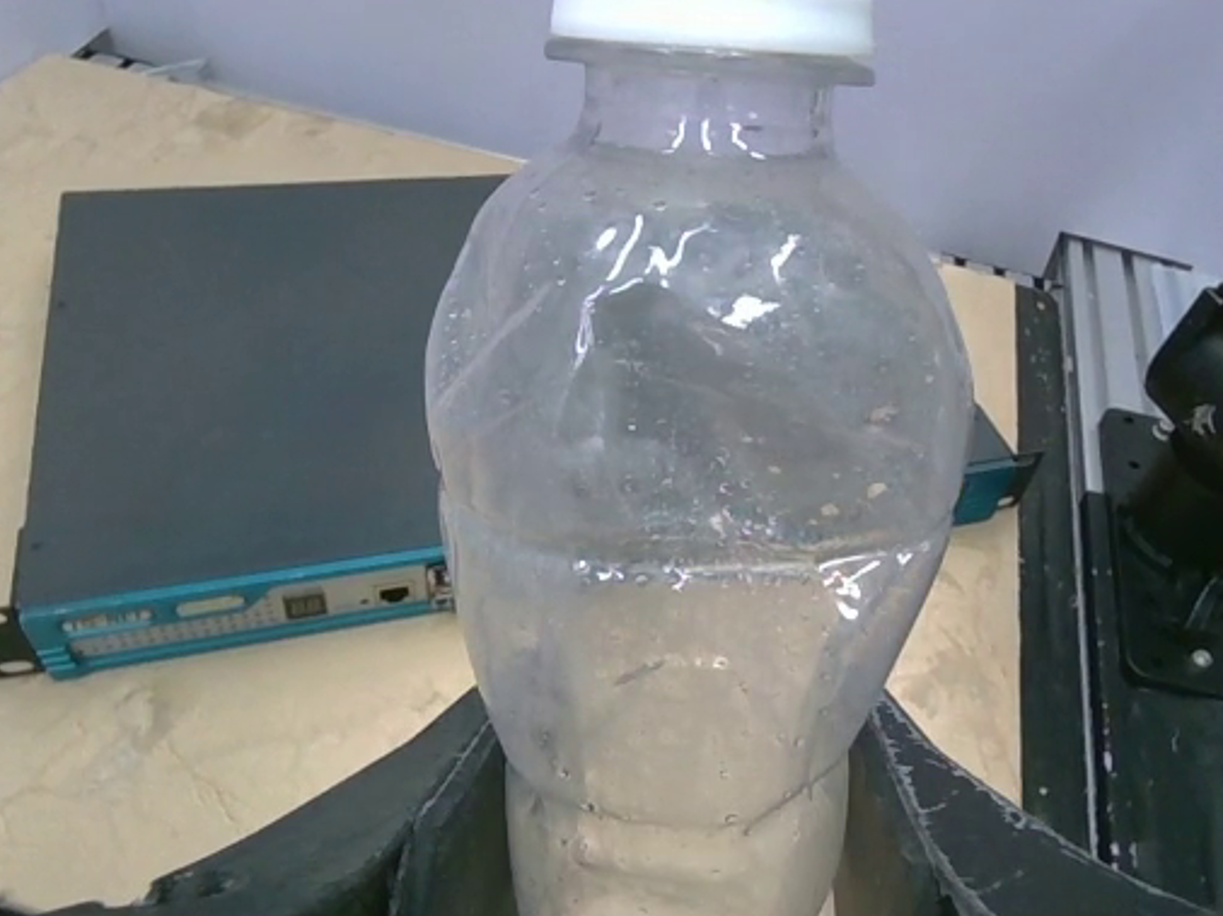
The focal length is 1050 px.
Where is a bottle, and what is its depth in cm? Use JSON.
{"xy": [699, 392], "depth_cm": 9.0}
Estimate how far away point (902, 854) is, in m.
0.08
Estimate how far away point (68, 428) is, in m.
0.45
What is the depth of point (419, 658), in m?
0.45
